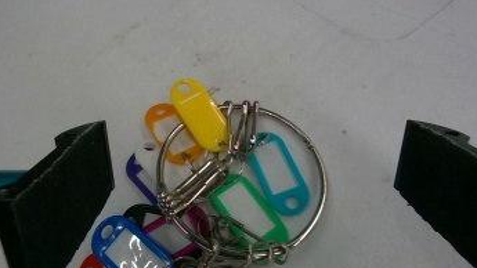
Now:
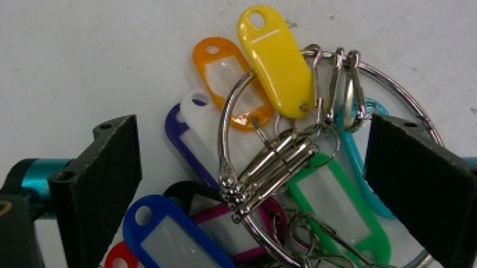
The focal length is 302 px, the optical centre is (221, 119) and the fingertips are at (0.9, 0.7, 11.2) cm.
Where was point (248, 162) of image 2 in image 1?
[180, 183]
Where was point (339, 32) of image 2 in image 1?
[249, 91]
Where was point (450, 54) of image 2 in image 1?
[325, 96]
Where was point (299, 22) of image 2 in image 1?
[221, 87]
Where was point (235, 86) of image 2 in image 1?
[171, 132]
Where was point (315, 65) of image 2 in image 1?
[229, 114]
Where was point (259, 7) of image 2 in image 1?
[186, 80]
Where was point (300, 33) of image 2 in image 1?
[222, 94]
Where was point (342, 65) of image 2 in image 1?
[247, 112]
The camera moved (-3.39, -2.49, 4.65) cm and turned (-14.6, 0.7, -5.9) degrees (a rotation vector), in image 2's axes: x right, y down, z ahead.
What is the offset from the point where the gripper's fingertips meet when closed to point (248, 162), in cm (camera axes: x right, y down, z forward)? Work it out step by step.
Match in image 1: (180, 183)
Lens distortion: small
With the camera's turn undone = (180, 183) rotated by (14.6, -0.7, 5.9) degrees = (175, 101)
Parallax in x = 175 - 248 = -73 px
Pixels from centre = 175 - 221 = -46 px
Depth = (focal length · move right - pixels from centre · move ahead) / parallax = (302 · (-3.39) - (-46) · 4.65) / (-73) = (-1023.78 - (-213.9)) / (-73) = -809.88 / (-73) = 11.1 cm
Right of the camera = (x - centre x) · depth / focal length = (248 - 221) · 11.1 / 302 = 1.0 cm
Down from the camera = (y - centre y) · depth / focal length = (162 - 119) · 11.1 / 302 = 1.6 cm
Offset = (right, down, depth) - fingertips = (1.0, 1.6, 11.1) - (0.9, 0.7, 11.2) = (0.1, 0.9, -0.1) cm
Would the fingertips close on that exact spot? yes
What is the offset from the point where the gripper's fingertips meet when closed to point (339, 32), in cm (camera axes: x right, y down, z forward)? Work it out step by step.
Match in image 1: (249, 91)
Lens distortion: small
With the camera's turn undone = (249, 91) rotated by (14.6, -0.7, 5.9) degrees = (254, 13)
Parallax in x = 254 - 339 = -85 px
Pixels from centre = 254 - 221 = 33 px
Depth = (focal length · move right - pixels from centre · move ahead) / parallax = (302 · (-3.39) - 33 · 4.65) / (-85) = (-1023.78 - 153.45) / (-85) = -1177.23 / (-85) = 13.8 cm
Right of the camera = (x - centre x) · depth / focal length = (339 - 221) · 13.8 / 302 = 5.4 cm
Down from the camera = (y - centre y) · depth / focal length = (32 - 119) · 13.8 / 302 = -4.0 cm
Offset = (right, down, depth) - fingertips = (5.4, -4.0, 13.8) - (0.9, 0.7, 11.2) = (4.5, -4.7, 2.6) cm
Would the fingertips close on that exact spot? no
